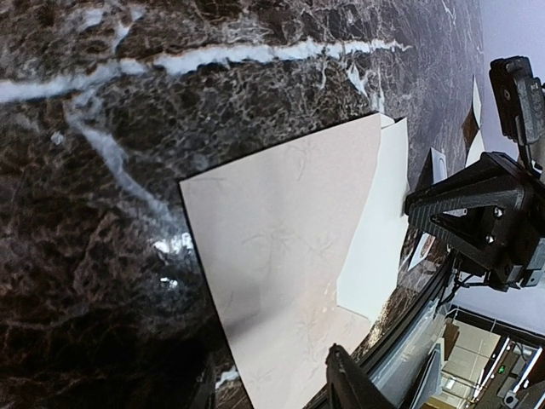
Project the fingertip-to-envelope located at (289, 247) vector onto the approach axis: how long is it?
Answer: roughly 1.3 in
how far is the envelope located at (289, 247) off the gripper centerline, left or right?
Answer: 0.3 in right
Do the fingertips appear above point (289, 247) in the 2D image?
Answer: no
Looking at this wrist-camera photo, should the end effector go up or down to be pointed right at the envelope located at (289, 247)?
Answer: up
